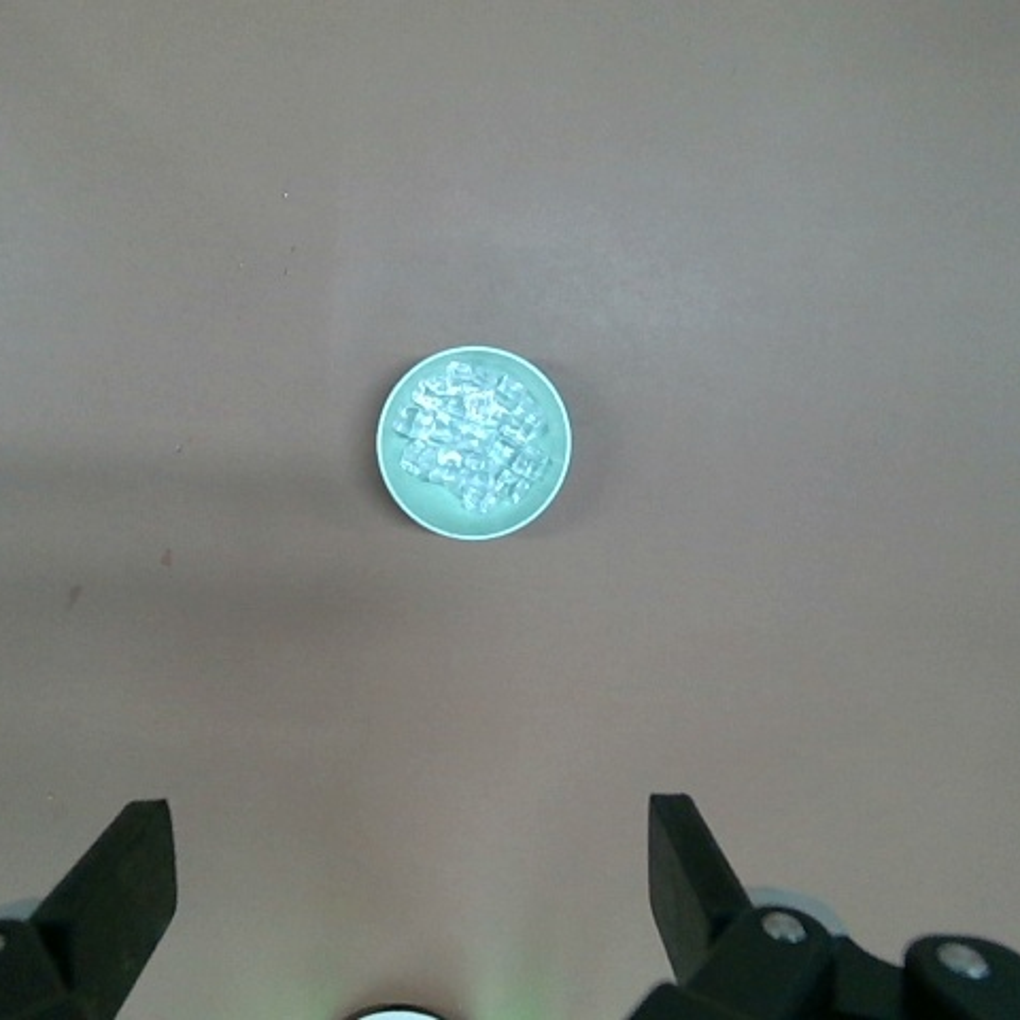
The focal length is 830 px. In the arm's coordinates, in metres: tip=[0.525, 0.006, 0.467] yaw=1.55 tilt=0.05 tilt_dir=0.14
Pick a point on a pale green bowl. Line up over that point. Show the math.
Pale green bowl: at (426, 500)
Spot straight below the gripper: (439, 494)
Error right in the picture ≈ -0.010 m
Error up in the picture ≈ -0.003 m
Picture right, in the arm's axes = (cos(yaw), sin(yaw)) = (cos(1.55), sin(1.55)) = (0.021, 1.000)
Picture up, in the arm's axes = (-sin(yaw), cos(yaw)) = (-1.000, 0.021)
Move = error right × picture right + error up × picture up = -0.010 × (0.021, 1.000) + (-0.003) × (-1.000, 0.021) = (0.003, -0.010) m
Target = tip + move = (0.525, 0.006) + (0.003, -0.010) = (0.528, -0.004) m
Distance to move = √(0.003² + (-0.010)²) = 0.010 m
Lined up to begin with (within 0.02 m)? 0.010 < 0.02, so yes
